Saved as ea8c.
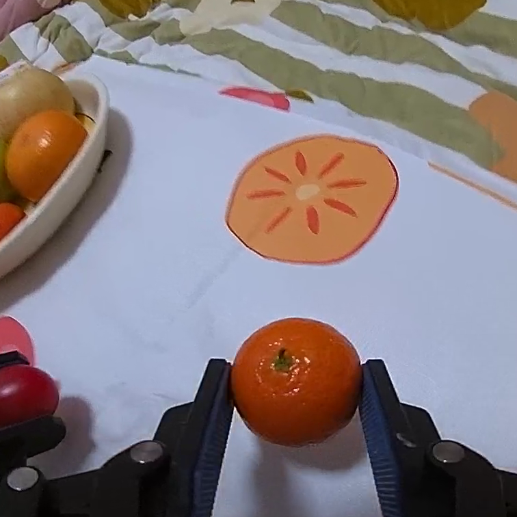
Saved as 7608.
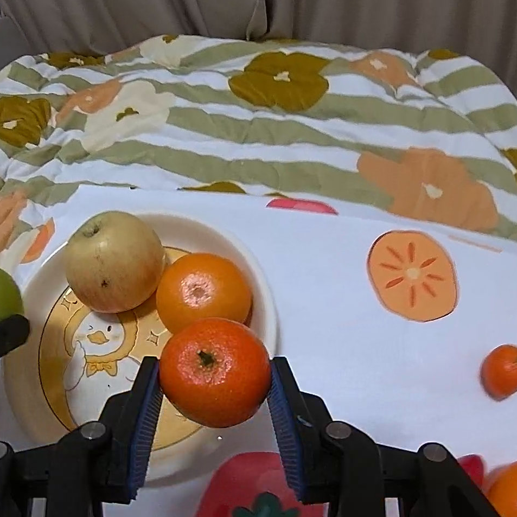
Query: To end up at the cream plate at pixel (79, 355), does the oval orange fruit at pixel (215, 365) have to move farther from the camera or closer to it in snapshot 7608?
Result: farther
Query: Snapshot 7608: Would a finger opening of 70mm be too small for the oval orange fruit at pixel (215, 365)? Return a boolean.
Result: False
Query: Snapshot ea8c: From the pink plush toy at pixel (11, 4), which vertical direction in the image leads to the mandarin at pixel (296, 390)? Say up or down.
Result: down
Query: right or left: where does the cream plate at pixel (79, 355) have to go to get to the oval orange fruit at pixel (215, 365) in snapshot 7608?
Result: right
